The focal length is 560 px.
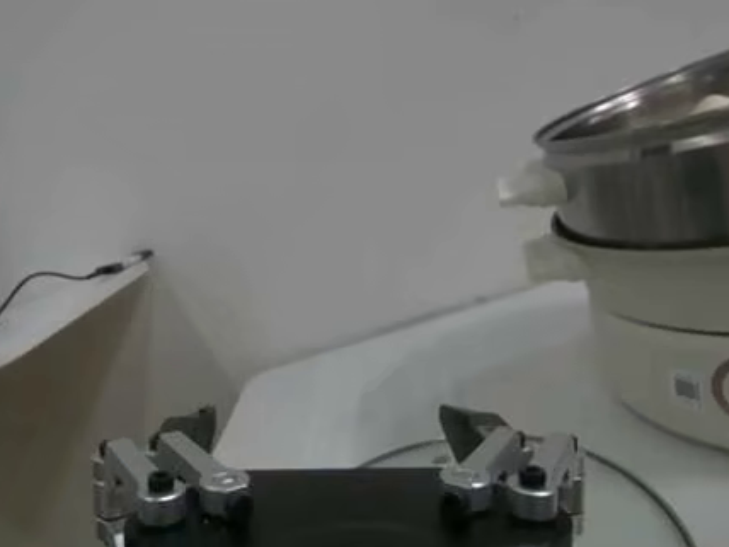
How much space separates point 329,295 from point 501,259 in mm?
233

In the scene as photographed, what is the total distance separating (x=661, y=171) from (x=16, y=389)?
2.946 ft

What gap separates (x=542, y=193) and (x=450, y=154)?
1.056 feet

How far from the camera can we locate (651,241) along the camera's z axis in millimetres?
352

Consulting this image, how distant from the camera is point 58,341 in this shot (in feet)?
2.617

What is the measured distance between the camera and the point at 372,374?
67.0cm

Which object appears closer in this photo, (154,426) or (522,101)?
(522,101)

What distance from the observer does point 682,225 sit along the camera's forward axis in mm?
332

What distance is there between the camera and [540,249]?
454mm

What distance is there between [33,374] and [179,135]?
44.4 centimetres

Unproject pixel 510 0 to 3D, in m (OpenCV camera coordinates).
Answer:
(0.166, -0.315, 0.675)

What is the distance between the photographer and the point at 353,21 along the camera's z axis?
2.236 feet

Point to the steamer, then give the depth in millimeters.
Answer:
(704, 171), 312 millimeters

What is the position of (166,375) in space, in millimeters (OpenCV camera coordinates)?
(-300, 154, 812)

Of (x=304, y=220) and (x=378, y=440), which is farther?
(x=304, y=220)

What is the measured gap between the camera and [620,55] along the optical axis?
69.0 centimetres

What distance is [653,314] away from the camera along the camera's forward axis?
37.7cm

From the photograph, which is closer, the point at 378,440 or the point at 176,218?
the point at 378,440
